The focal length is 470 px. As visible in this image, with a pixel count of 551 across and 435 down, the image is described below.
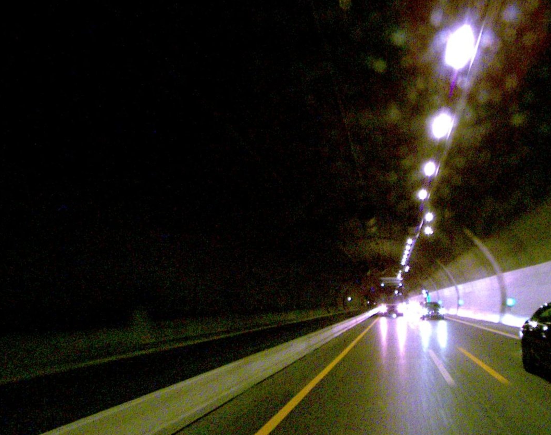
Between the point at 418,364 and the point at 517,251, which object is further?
the point at 517,251

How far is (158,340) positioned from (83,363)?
5901mm

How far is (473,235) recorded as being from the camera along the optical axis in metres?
26.7

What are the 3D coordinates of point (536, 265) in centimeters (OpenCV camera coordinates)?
(1161, 187, 1909)

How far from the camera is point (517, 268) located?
22.2 m

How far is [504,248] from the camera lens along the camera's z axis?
74.6 feet

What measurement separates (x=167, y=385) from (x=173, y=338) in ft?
39.3

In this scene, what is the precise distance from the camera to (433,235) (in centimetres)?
3610

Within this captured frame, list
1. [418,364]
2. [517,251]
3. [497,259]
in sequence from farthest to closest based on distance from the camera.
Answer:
1. [497,259]
2. [517,251]
3. [418,364]

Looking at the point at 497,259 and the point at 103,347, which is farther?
the point at 497,259

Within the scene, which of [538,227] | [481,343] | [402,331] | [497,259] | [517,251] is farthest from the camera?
[497,259]

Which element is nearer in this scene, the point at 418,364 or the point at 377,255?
the point at 418,364

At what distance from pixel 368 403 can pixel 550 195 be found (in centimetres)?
1098

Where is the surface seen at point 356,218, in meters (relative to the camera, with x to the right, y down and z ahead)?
(6.52, -0.05, 37.08)

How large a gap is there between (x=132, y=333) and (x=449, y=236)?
72.2ft

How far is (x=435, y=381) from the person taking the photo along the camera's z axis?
8621 mm

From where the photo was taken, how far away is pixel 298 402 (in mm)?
7688

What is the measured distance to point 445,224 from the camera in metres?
29.6

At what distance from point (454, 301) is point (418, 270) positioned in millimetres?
23248

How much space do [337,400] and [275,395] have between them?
144 cm

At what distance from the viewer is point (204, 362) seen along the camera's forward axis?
1436 centimetres

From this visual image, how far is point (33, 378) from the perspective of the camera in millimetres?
12650

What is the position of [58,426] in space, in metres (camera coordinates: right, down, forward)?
(-2.99, 3.04, 7.42)
